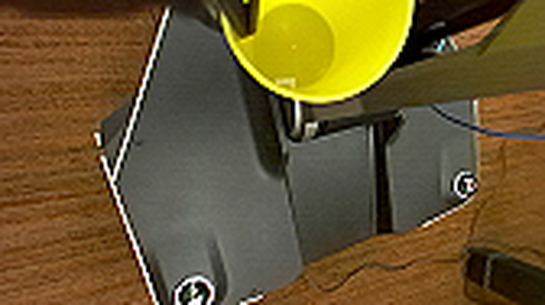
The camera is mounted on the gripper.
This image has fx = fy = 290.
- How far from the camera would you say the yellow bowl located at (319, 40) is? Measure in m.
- 0.171 m
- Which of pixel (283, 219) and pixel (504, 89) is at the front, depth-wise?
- pixel (504, 89)
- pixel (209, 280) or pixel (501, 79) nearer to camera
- pixel (501, 79)
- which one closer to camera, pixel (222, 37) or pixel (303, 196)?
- pixel (222, 37)
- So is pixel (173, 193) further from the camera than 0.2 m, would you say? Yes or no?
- yes
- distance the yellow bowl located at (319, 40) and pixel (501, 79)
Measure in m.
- 0.098 m
